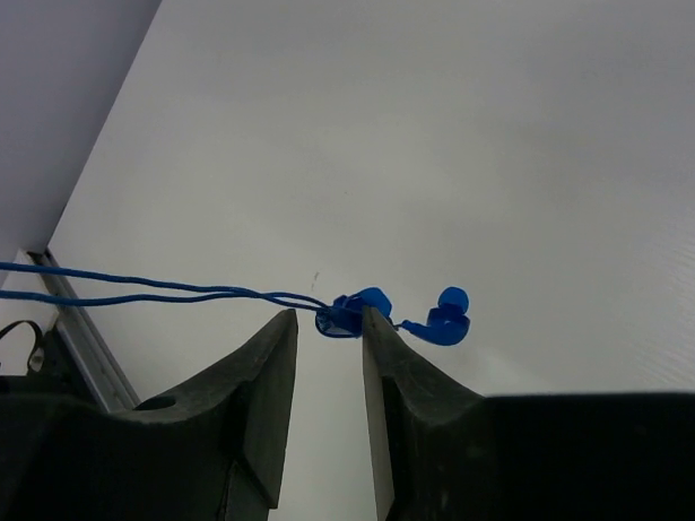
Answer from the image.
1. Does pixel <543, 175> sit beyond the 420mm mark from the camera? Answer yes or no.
no
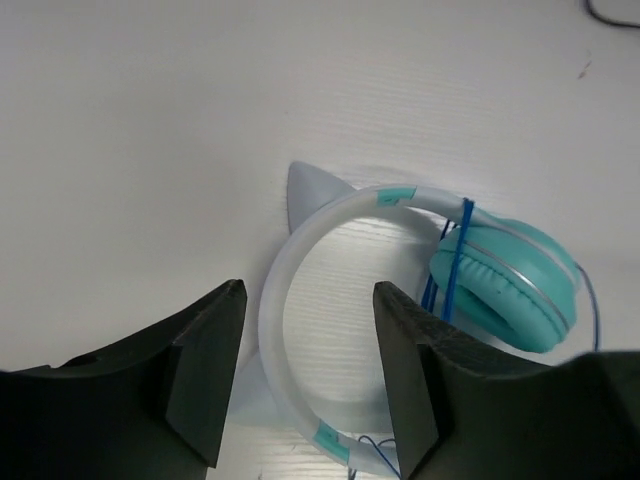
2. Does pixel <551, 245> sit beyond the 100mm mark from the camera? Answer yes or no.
yes
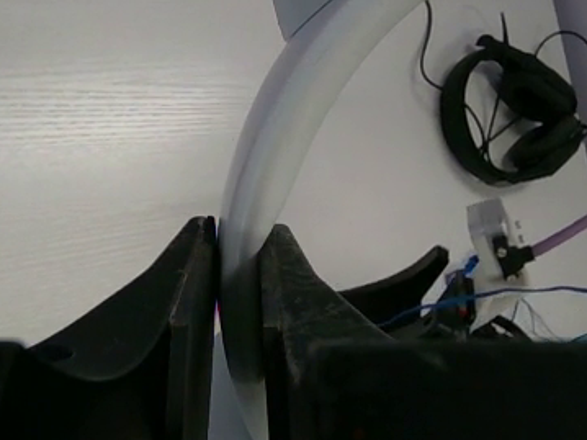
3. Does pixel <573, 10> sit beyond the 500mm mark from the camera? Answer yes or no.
yes
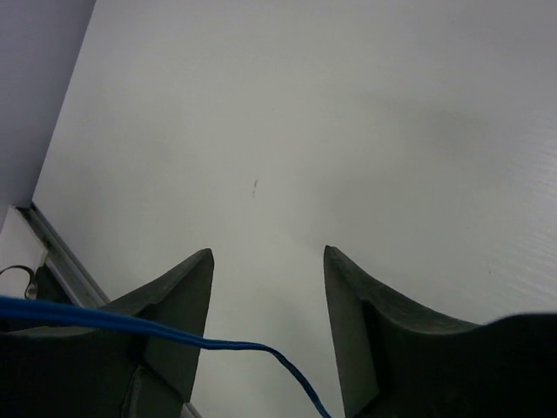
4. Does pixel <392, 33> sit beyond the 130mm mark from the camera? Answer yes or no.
yes
